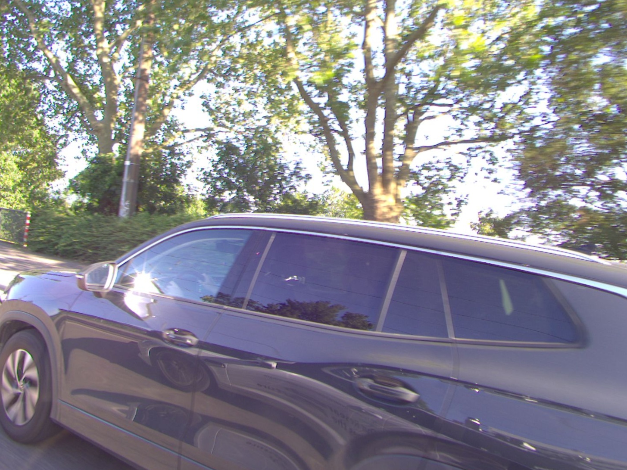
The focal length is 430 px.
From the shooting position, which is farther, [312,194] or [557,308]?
[312,194]

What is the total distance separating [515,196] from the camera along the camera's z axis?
31.5 feet

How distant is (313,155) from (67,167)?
1290cm

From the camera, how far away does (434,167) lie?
13993mm

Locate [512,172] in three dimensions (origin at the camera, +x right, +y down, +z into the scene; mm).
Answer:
(4093, -1229, 8817)

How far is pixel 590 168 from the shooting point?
8764 mm

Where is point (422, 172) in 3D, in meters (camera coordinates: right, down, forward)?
(3.20, -1.75, 12.50)

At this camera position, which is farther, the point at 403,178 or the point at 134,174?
the point at 134,174

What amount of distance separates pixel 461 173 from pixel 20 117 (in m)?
18.8

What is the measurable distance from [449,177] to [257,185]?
23.3ft

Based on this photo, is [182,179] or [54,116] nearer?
[182,179]

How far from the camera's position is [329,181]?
57.6 ft

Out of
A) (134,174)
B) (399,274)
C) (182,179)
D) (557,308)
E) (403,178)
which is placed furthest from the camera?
(182,179)

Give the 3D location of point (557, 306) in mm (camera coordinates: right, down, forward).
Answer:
(892, 250, 1555)

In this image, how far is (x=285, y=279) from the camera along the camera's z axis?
12.0ft

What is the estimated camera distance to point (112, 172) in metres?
13.9

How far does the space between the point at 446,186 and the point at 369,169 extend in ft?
12.5

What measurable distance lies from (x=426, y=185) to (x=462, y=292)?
11680mm

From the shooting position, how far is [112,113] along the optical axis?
1546 cm

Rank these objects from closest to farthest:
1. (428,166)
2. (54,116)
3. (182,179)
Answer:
(428,166)
(182,179)
(54,116)

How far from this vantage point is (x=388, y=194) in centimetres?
1095

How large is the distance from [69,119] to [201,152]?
261 inches

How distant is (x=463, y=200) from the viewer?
15.8 meters
